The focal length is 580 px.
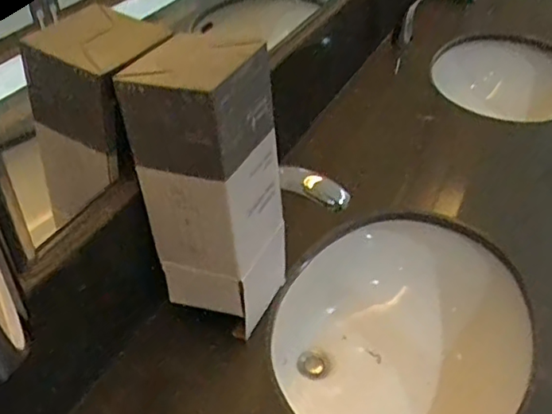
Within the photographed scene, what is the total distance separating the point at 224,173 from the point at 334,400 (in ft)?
1.681

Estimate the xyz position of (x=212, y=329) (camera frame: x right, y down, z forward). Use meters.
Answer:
(-0.080, 0.155, 0.744)

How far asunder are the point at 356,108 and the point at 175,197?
3.132ft

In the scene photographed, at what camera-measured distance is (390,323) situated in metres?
0.983

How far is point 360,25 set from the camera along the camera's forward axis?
1.296 meters

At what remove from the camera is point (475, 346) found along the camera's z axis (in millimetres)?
736

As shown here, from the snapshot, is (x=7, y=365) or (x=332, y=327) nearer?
(x=7, y=365)

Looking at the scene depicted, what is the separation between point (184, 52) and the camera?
0.601 m

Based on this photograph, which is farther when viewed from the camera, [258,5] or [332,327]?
[258,5]

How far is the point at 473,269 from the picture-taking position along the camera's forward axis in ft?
2.960

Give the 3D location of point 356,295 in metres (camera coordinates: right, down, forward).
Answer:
(0.144, 0.158, 1.041)

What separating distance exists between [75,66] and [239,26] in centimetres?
119.6

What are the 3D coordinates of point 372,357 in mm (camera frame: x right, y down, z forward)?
(158, 244, 953)

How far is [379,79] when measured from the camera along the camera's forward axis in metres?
1.351

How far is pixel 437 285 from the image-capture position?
0.968 meters

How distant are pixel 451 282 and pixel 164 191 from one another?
526 millimetres

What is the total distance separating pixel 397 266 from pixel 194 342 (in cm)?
40.8

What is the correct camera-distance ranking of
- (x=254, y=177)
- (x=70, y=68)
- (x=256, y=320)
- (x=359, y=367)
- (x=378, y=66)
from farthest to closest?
(x=378, y=66), (x=359, y=367), (x=256, y=320), (x=254, y=177), (x=70, y=68)

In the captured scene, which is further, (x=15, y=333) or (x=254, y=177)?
(x=254, y=177)

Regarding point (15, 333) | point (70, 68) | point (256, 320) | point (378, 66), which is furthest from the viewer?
point (378, 66)

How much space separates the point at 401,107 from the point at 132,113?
36.04 inches

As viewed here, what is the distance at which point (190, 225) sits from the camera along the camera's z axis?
0.644 meters

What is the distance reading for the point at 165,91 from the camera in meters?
0.544
